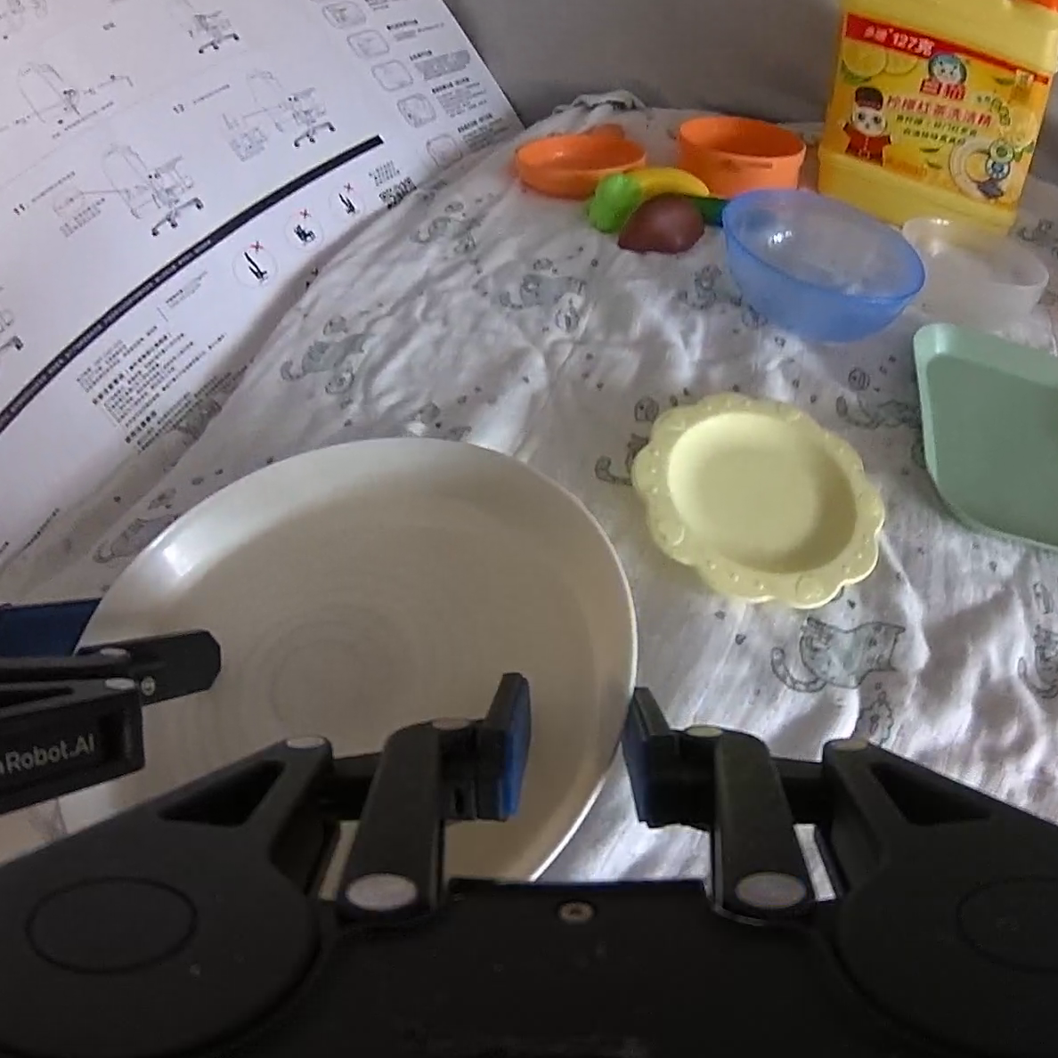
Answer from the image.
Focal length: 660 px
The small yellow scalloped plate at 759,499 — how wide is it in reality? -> Around 0.099 m across.
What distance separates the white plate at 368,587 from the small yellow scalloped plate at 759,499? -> approx 0.148 m
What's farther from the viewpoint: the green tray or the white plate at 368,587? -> I'd go with the green tray.
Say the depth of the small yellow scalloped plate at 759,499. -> 0.250 m or so.
